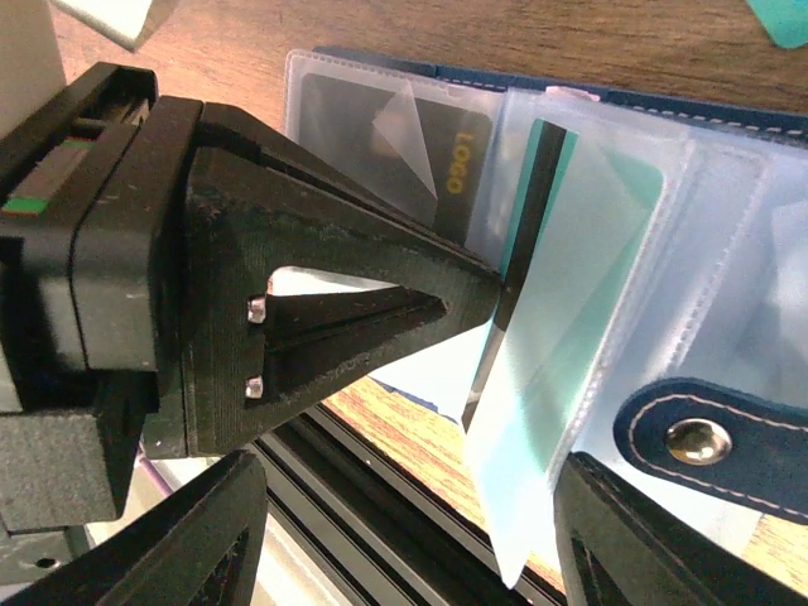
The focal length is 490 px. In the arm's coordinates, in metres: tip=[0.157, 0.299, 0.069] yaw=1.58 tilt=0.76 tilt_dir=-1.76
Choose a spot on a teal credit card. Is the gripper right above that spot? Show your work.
Teal credit card: pixel (784, 32)
Going straight down, the gripper lands at: (503, 416)
Error right in the image: about 0.038 m
Error up in the image: about 0.081 m
Image right, in the arm's axes = (cos(yaw), sin(yaw)) = (cos(1.58), sin(1.58)) = (-0.009, 1.000)
Image up, in the arm's axes = (-sin(yaw), cos(yaw)) = (-1.000, -0.009)
Move = error right * image right + error up * image up = 0.038 * (-0.009, 1.000) + 0.081 * (-1.000, -0.009) = (-0.081, 0.037) m
Target = tip + move = (0.157, 0.299) + (-0.081, 0.037) = (0.076, 0.336) m
Distance to move = sqrt((-0.081)^2 + 0.037^2) = 0.089 m
Lined up (within 0.02 m)? 0.089 >= 0.02, so no
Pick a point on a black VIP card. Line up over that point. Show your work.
Black VIP card: pixel (341, 110)
Going straight down, the gripper lands at: (503, 416)
Error right in the image: about -0.055 m
Error up in the image: about 0.072 m
Image right, in the arm's axes = (cos(yaw), sin(yaw)) = (cos(1.58), sin(1.58)) = (-0.009, 1.000)
Image up, in the arm's axes = (-sin(yaw), cos(yaw)) = (-1.000, -0.009)
Move = error right * image right + error up * image up = -0.055 * (-0.009, 1.000) + 0.072 * (-1.000, -0.009) = (-0.072, -0.056) m
Target = tip + move = (0.157, 0.299) + (-0.072, -0.056) = (0.085, 0.243) m
Distance to move = sqrt((-0.072)^2 + (-0.056)^2) = 0.091 m
Lined up to begin with (within 0.02 m)? 0.091 >= 0.02, so no
